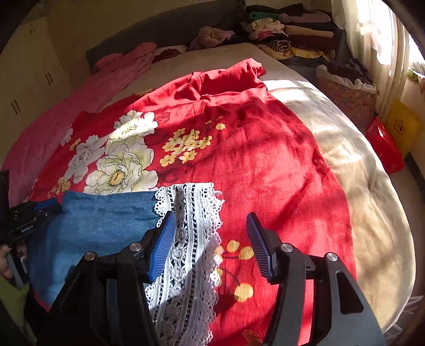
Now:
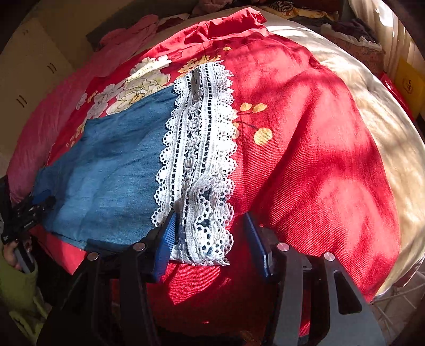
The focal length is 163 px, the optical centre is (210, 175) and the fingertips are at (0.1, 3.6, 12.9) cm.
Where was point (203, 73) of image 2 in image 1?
[189, 205]
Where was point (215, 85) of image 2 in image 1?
[201, 227]
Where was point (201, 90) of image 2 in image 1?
[185, 230]
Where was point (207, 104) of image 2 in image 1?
[190, 255]
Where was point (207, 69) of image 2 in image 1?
[193, 199]
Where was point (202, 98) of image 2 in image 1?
[186, 242]
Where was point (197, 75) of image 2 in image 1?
[182, 202]
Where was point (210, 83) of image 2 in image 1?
[196, 224]
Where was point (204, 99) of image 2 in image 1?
[189, 245]
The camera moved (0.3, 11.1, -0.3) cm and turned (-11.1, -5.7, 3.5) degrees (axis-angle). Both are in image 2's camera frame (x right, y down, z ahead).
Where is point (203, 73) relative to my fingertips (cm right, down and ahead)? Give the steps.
Match in image 1: (189, 205)
Lens distortion: too large to triangulate
Depth by eye ~ 15.8 cm
Right of the camera ~ -0.8 cm
Down from the camera ~ -11.4 cm
From the fingertips = (right, down, depth) - fingertips = (-0.8, -11.4, 15.8) - (0.1, 3.6, 12.9) = (-0.9, -15.0, 2.9) cm
Between the fingers? no
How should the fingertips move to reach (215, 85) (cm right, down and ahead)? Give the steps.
Match in image 1: (201, 227)
Lens distortion: too large to triangulate
Depth by eye ~ 15.1 cm
Right of the camera ~ 0.4 cm
Down from the camera ~ -9.3 cm
From the fingertips = (right, down, depth) - fingertips = (0.4, -9.3, 15.1) - (0.1, 3.6, 12.9) = (0.3, -12.9, 2.2) cm
Between the fingers? no
